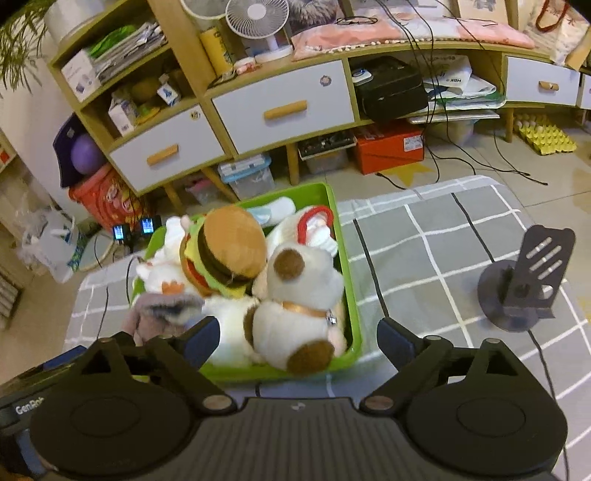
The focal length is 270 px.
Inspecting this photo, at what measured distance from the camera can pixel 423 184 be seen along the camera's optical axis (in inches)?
30.48

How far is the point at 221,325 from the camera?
9.19 inches

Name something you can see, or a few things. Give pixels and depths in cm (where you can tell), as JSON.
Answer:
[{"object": "white-and-brown dog plush", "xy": [299, 292], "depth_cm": 17.2}, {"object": "hamburger plush", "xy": [225, 252], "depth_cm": 22.0}, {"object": "mauve-grey plush", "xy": [163, 307], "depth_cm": 19.9}, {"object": "green bin", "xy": [349, 295]}, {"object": "black phone stand", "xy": [525, 281], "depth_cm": 17.1}]

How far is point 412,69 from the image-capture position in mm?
591

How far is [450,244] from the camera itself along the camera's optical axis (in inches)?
11.15

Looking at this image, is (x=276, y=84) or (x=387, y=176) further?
(x=387, y=176)

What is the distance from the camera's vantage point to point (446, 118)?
26.36 inches

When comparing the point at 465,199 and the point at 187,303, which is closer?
the point at 187,303

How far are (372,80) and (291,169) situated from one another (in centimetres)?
39.4

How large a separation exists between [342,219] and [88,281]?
0.511m

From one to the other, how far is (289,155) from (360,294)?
2.194ft

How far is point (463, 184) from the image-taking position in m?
0.328

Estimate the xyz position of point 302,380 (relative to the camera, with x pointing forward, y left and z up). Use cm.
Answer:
(24.4, -0.5, -11.7)

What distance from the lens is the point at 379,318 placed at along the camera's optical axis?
0.856 feet

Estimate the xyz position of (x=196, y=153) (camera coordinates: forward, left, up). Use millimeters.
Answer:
(764, 309, 316)

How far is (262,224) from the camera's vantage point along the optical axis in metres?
0.307

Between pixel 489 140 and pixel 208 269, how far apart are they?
1.115m

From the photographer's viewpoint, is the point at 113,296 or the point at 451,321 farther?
the point at 113,296
